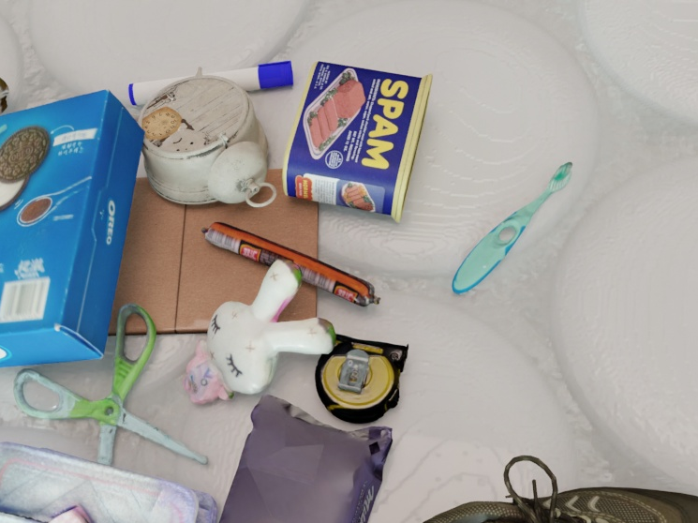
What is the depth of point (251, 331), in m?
0.597
